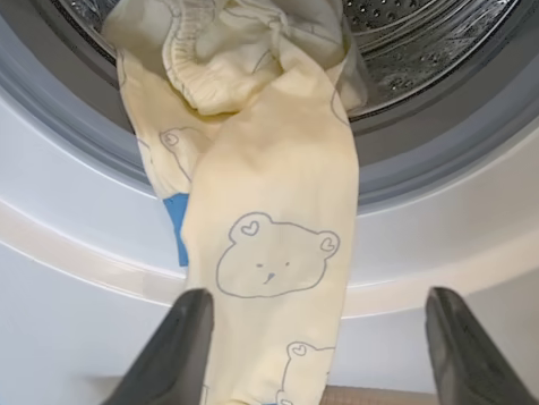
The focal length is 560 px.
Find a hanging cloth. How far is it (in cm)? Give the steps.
Pixel: (267, 213)
Edge pixels: (167, 209), (356, 159)
Apparent size = √((356 − 167)² + (209 − 159)²) = 196 px
Actual size ≈ 10.9 cm
Distance = focal length × actual size / apparent size = 560 × 10.9 / 196 = 31.1 cm
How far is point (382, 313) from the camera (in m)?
0.37
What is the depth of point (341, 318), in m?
0.38
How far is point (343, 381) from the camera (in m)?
0.43
